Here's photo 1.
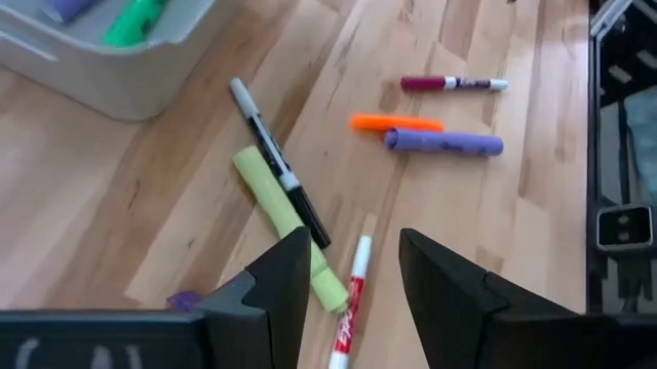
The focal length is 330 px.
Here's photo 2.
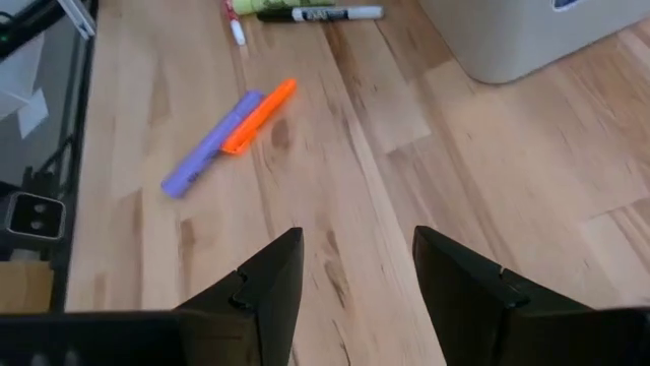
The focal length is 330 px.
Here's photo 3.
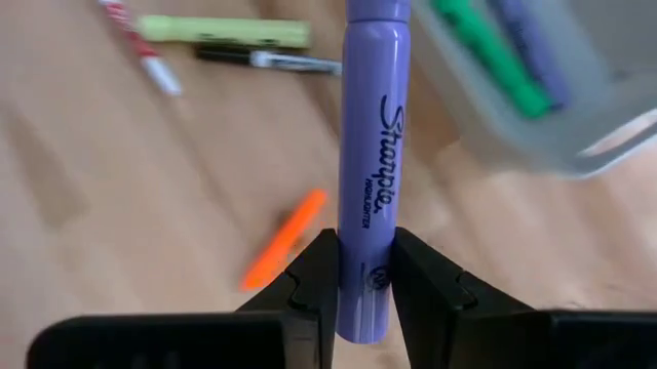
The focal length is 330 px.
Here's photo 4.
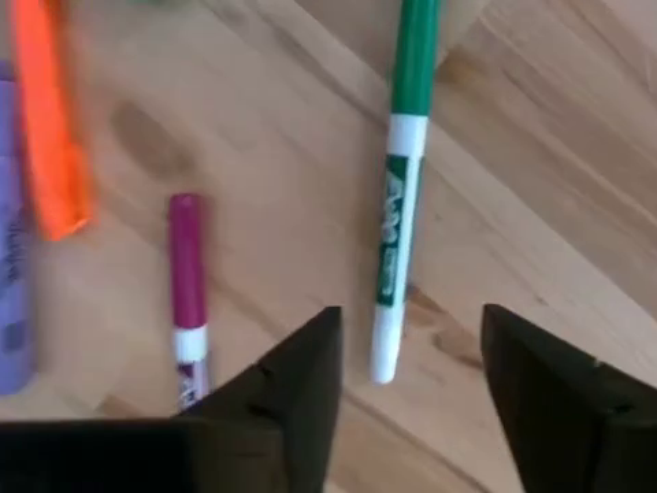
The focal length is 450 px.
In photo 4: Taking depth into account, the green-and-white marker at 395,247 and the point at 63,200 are 112 mm apart.
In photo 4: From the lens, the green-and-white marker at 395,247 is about 138 mm away.
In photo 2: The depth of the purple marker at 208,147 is 286 mm.
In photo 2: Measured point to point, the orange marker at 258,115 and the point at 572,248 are 241 mm apart.
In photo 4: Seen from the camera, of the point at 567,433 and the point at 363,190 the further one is the point at 363,190.
